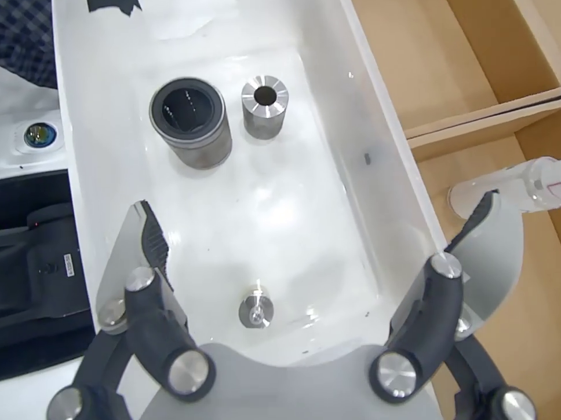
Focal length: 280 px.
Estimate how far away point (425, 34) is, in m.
0.32
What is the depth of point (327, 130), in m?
0.27
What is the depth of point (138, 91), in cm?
25.6
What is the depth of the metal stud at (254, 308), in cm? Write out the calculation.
Actual size ~ 3.0 cm
Edges: (244, 298), (269, 323)
Apparent size = sqrt((269 - 244)**2 + (323 - 298)**2) = 35 px
Depth = focal length * actual size / apparent size = 280 * 3.0 / 35 = 24.0 cm
